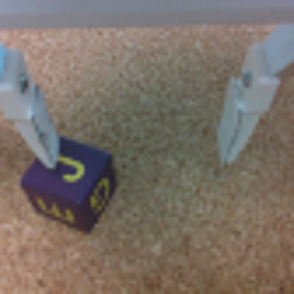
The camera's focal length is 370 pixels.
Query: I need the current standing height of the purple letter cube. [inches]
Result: 1.4 inches
